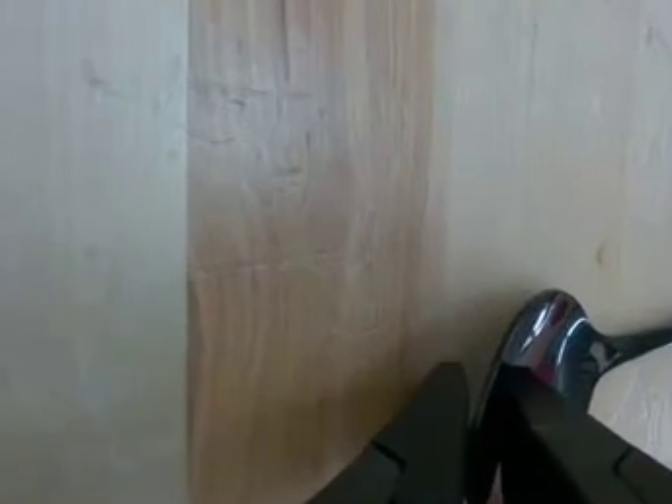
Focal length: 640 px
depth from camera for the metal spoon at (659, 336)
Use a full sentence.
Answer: Looking through the camera, the metal spoon at (659, 336) is about 13.1 cm away.
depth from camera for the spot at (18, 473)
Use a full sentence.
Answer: Looking through the camera, the spot at (18, 473) is about 8.0 cm away.
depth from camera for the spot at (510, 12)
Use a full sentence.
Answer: Looking through the camera, the spot at (510, 12) is about 10.8 cm away.
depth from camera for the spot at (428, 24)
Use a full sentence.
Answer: Looking through the camera, the spot at (428, 24) is about 10.1 cm away.
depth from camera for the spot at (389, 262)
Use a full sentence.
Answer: Looking through the camera, the spot at (389, 262) is about 10.1 cm away.
